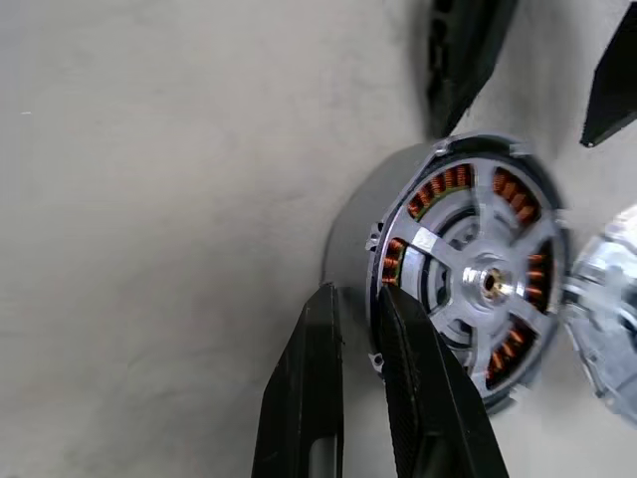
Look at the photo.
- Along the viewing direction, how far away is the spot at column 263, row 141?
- around 11.2 cm
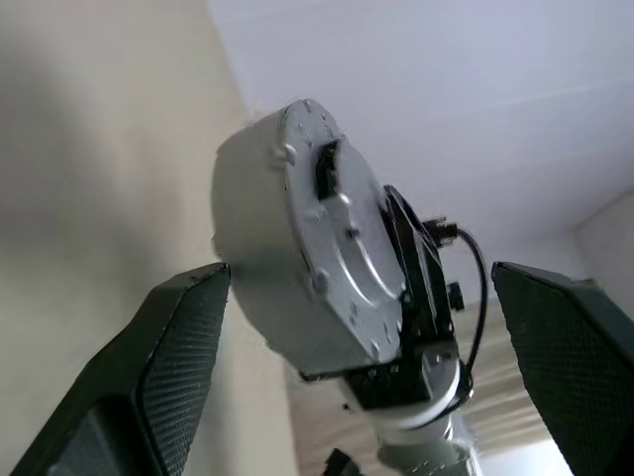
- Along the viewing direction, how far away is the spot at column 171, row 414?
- around 6.7 cm
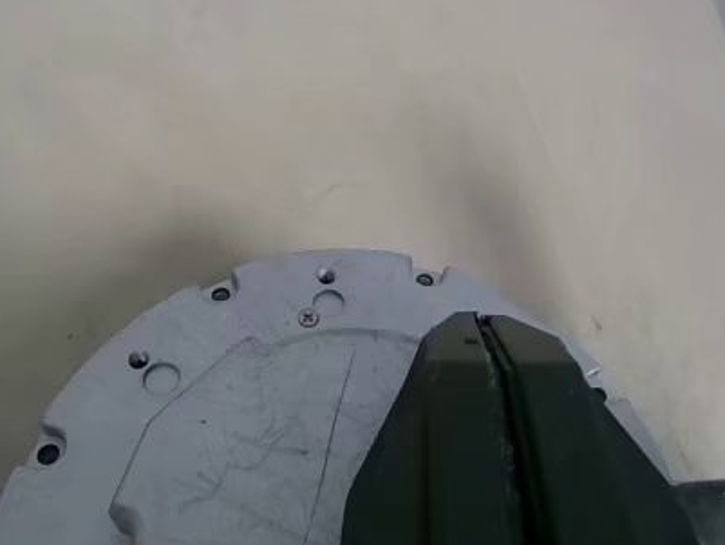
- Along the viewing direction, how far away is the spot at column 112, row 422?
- around 8.9 cm
